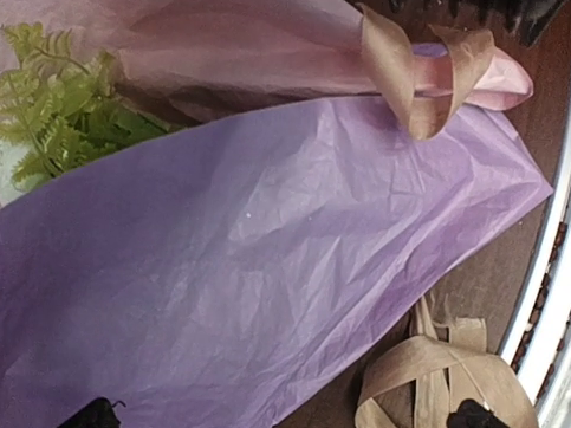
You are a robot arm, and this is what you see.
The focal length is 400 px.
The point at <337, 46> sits 0.194 meters from the camera.
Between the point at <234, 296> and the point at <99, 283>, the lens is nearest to the point at <99, 283>.
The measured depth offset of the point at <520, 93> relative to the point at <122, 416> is 0.031 meters.
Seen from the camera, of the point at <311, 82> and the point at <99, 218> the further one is the point at <311, 82>.
